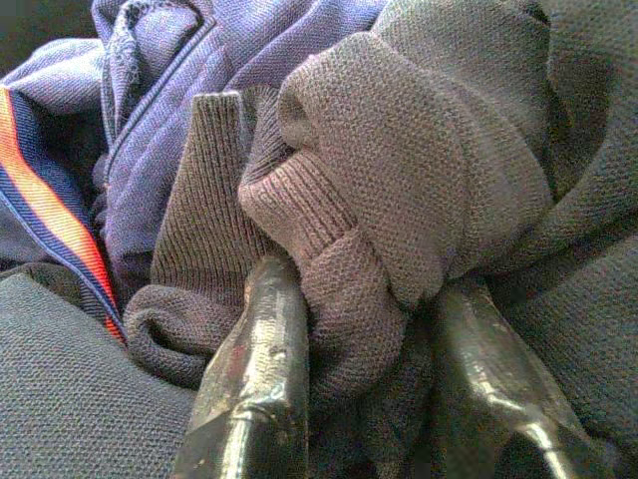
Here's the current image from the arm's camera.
**Question:** Does the point at 543,27 or the point at 533,383 sit farther from the camera?
**Answer:** the point at 543,27

**Question:** depth check: the point at 254,341 vs the point at 444,18, which is farther
**Answer:** the point at 444,18

**Question:** In three-dimensional space, how far apart are the point at 444,18 and the point at 533,383?
**Answer:** approx. 7.4 cm

